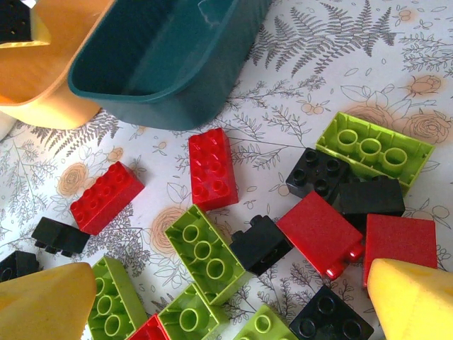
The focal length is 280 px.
**The lime green brick near 375,150: how far above or below the gripper axis, as the wrist camera sees it? Reply in plain English.**
Roughly 0.5 centimeters up.

**I need to line up with the lime green brick near 375,150. How far sideways? Reply in plain English.**
Something like 9.9 centimeters to the right.

**Robot self-check: advance 8 centimeters in gripper direction; still short of the lime green brick near 375,150? Return a boolean.**
True

